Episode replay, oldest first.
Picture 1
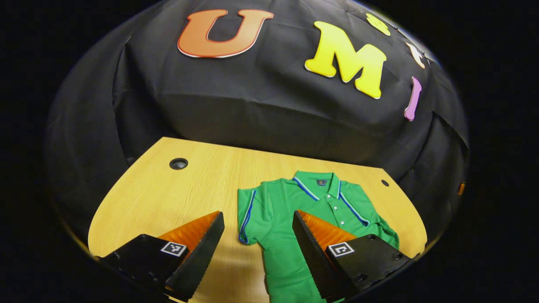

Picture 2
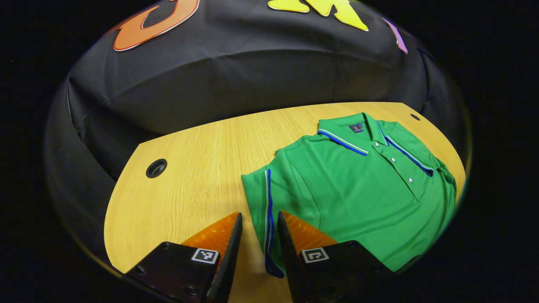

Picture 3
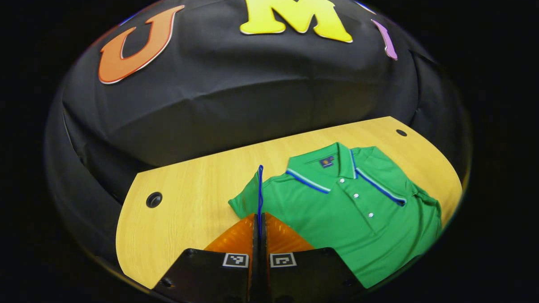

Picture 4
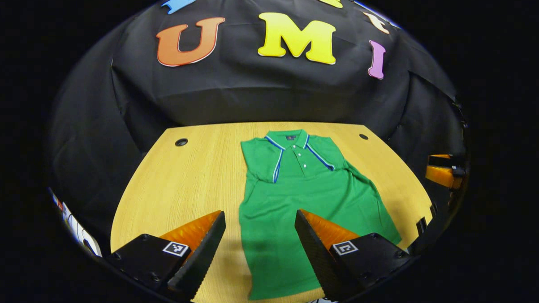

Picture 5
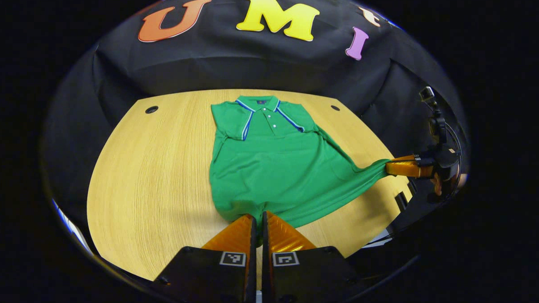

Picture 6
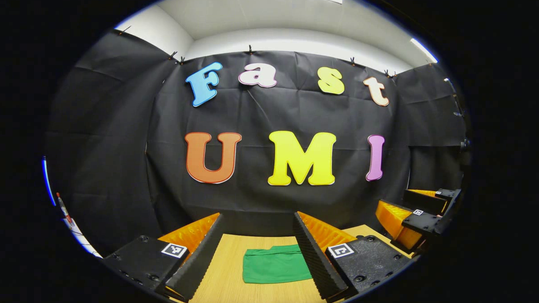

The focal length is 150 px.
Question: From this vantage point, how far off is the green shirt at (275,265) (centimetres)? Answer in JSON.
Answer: {"result_cm": 38.8}

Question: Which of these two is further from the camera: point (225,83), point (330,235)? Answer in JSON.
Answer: {"result": "point (225,83)"}

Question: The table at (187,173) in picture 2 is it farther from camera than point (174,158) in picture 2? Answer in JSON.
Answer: {"result": false}

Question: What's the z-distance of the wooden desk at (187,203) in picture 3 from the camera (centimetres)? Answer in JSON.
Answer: {"result_cm": 23.0}

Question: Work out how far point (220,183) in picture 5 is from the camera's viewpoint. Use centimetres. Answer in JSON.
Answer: {"result_cm": 25.4}

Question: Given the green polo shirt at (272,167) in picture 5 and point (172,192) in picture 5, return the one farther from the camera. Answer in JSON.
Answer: {"result": "green polo shirt at (272,167) in picture 5"}

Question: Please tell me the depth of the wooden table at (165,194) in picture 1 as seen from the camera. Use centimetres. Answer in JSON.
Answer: {"result_cm": 22.6}

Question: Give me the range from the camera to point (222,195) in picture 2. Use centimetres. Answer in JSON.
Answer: {"result_cm": 15.9}

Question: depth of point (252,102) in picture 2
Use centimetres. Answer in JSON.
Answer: {"result_cm": 33.1}

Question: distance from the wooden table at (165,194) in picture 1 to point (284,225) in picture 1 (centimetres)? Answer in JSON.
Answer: {"result_cm": 25.3}

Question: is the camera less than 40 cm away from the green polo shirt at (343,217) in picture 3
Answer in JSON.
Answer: {"result": true}

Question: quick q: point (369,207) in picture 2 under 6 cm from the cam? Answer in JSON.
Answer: {"result": false}

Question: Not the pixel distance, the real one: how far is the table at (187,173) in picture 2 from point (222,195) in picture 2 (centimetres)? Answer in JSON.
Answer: {"result_cm": 8.0}

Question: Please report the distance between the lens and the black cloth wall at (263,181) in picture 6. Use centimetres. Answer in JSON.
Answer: {"result_cm": 66.4}

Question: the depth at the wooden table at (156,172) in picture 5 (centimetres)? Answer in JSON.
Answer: {"result_cm": 23.4}

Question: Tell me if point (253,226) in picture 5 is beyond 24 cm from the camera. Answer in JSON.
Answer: {"result": false}

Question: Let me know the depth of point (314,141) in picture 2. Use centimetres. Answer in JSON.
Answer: {"result_cm": 22.6}

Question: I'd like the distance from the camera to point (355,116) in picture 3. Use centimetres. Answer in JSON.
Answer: {"result_cm": 43.3}

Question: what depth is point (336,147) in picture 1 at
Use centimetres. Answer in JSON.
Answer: {"result_cm": 52.8}

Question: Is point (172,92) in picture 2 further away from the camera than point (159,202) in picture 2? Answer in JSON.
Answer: {"result": true}

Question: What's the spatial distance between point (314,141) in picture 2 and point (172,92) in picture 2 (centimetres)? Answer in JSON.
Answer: {"result_cm": 33.1}

